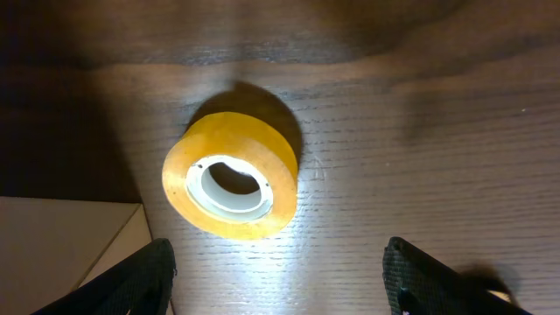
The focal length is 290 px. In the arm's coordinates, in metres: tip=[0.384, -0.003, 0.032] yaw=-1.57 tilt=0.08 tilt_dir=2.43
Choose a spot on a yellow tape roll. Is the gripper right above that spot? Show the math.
Yellow tape roll: at (232, 139)
Spot straight below the gripper: (280, 207)
Gap right in the picture: about -0.019 m
Gap up in the picture: about 0.031 m
Picture right, in the arm's axes = (cos(yaw), sin(yaw)) = (cos(-1.57), sin(-1.57)) = (0.001, -1.000)
Picture up, in the arm's axes = (-sin(yaw), cos(yaw)) = (1.000, 0.001)
Move = gap right * picture right + gap up * picture up = -0.019 * (0.001, -1.000) + 0.031 * (1.000, 0.001) = (0.031, 0.019) m
Target = tip + move = (0.384, -0.003) + (0.031, 0.019) = (0.415, 0.016) m
Distance to move = sqrt(0.031^2 + 0.019^2) = 0.036 m
Lined up (within 0.02 m)? 0.036 >= 0.02, so no
